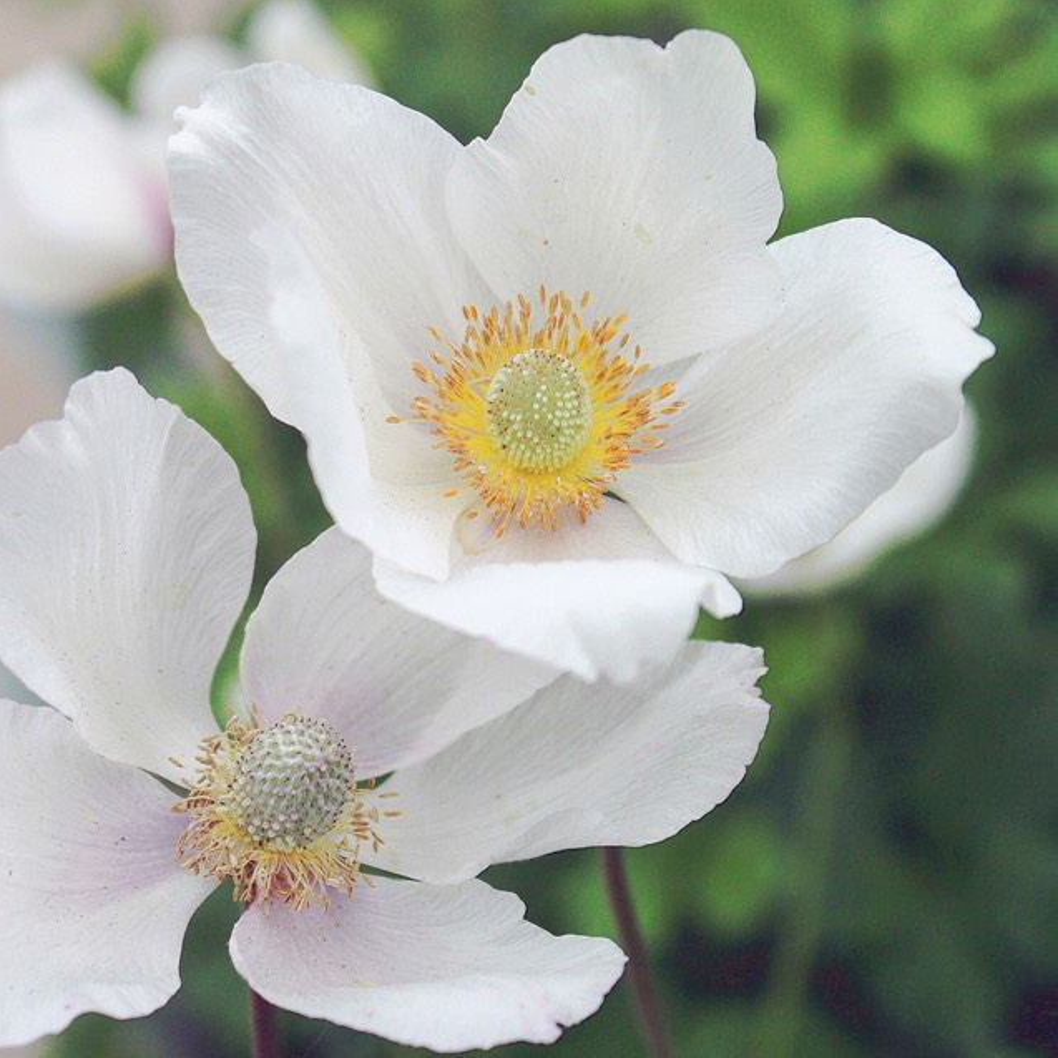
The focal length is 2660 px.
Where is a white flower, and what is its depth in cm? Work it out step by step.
Pixel: (562, 337)
Endpoints: (176, 211), (920, 450)
Size in pixels = sqrt((920 - 176)^2 + (450 - 211)^2) = 781 px
Real size: about 6.0 cm
Distance = focal length * real size / size in pixels = 2660 * 6.0 / 781 = 20.4 cm
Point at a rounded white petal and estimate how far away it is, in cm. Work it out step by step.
Pixel: (329, 279)
Endpoints: (264, 65), (414, 563)
Size in pixels = sqrt((414 - 264)^2 + (563 - 65)^2) = 520 px
Real size: about 3.9 cm
Distance = focal length * real size / size in pixels = 2660 * 3.9 / 520 = 19.9 cm
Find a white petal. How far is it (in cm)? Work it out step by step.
Pixel: (113, 567)
Endpoints: (90, 377), (140, 766)
Size in pixels = sqrt((140 - 90)^2 + (766 - 377)^2) = 392 px
Real size: about 2.8 cm
Distance = focal length * real size / size in pixels = 2660 * 2.8 / 392 = 19.0 cm
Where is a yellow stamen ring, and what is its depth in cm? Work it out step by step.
Pixel: (542, 407)
Endpoints: (416, 374), (665, 427)
Size in pixels = sqrt((665 - 416)^2 + (427 - 374)^2) = 255 px
Real size: about 2.1 cm
Distance = focal length * real size / size in pixels = 2660 * 2.1 / 255 = 21.9 cm
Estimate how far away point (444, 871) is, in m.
0.20
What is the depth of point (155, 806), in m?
0.20
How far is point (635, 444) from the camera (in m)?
0.22
